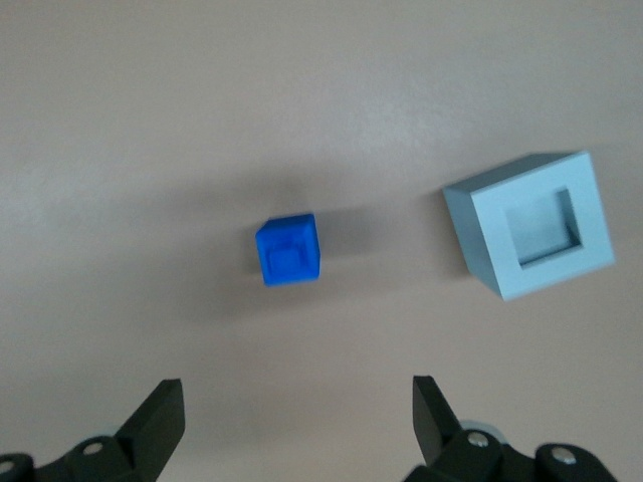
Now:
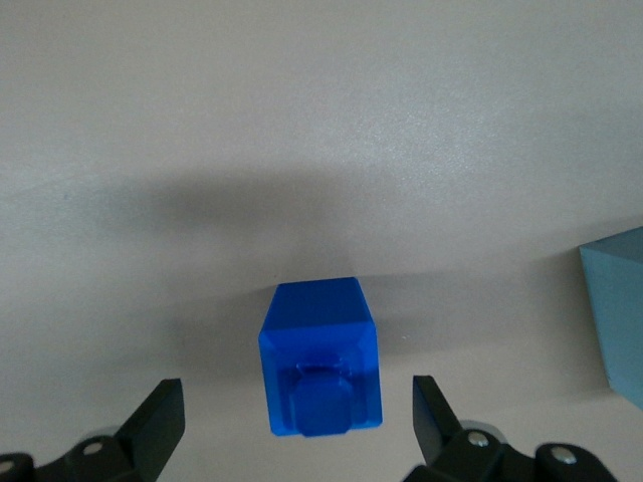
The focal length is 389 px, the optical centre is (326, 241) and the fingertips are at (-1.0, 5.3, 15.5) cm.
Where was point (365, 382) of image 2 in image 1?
[304, 249]
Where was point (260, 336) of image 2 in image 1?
[256, 236]
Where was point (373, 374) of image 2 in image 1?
[311, 249]
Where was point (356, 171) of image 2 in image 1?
[307, 151]
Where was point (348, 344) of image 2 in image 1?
[298, 234]
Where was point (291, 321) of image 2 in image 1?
[270, 226]
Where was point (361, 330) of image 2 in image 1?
[304, 226]
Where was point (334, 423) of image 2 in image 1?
[291, 270]
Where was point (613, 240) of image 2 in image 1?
[460, 182]
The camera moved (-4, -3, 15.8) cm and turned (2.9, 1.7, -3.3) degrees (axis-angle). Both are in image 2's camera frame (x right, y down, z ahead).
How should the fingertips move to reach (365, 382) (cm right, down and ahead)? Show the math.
Match in image 1: (304, 249)
Lens distortion: small
Corrected for the turn = (304, 249) rotated by (-2.9, -1.7, 3.3) degrees = (291, 267)
Shift in y = 267 − 382 = -115 px
Pixels from centre = 267 − 241 = 26 px
Depth = (focal length × move down − pixels from centre × move ahead) / shift = (389 × (-3) − 26 × 15.8) / (-115) = (-1167 − 410.8) / (-115) = -1577.8 / (-115) = 13.7 cm
Right of the camera = (x − centre x) × depth / focal length = (365 − 326) × 13.7 / 389 = 1.4 cm
Down from the camera = (y − centre y) × depth / focal length = (382 − 241) × 13.7 / 389 = 5.0 cm
From the fingertips = (right, down, depth) − fingertips = (1.4, 5.0, 13.7) − (-1.0, 5.3, 15.5) = (2.4, -0.3, -1.8) cm
Would the fingertips close on that exact spot? maybe
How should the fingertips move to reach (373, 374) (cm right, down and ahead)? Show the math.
Match in image 1: (311, 249)
Lens distortion: small
Corrected for the turn = (311, 249) rotated by (-2.9, -1.7, 3.3) degrees = (298, 268)
Shift in y = 268 − 374 = -106 px
Pixels from centre = 268 − 241 = 27 px
Depth = (focal length × move down − pixels from centre × move ahead) / shift = (389 × (-3) − 27 × 15.8) / (-106) = (-1167 − 426.6) / (-106) = -1593.6 / (-106) = 15.0 cm
Right of the camera = (x − centre x) × depth / focal length = (373 − 326) × 15.0 / 389 = 1.8 cm
Down from the camera = (y − centre y) × depth / focal length = (374 − 241) × 15.0 / 389 = 5.1 cm
From the fingertips = (right, down, depth) − fingertips = (1.8, 5.1, 15.0) − (-1.0, 5.3, 15.5) = (2.8, -0.2, -0.5) cm
Would the fingertips close on that exact spot? maybe
